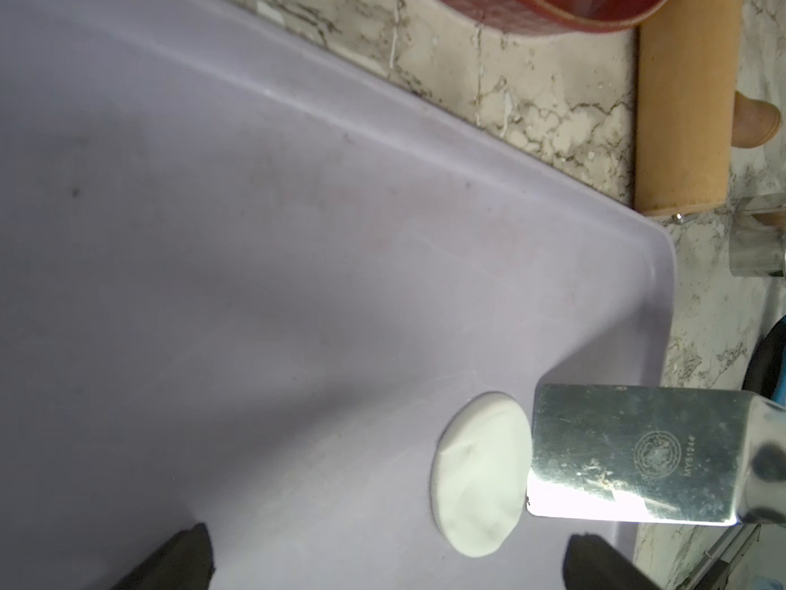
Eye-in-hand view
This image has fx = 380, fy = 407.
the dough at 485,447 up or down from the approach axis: down
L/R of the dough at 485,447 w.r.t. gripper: right
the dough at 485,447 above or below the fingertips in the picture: above
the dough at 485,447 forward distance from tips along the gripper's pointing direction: 5.9 cm
